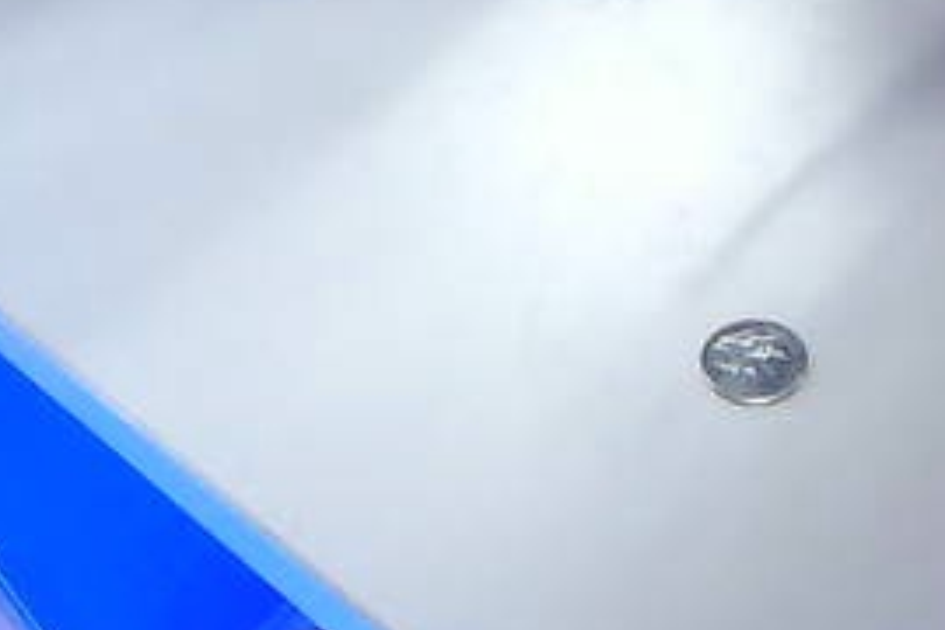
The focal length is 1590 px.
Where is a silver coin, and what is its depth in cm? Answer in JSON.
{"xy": [754, 358], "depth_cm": 29.4}
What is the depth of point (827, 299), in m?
0.298
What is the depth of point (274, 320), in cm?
32.5
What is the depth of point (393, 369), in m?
0.311
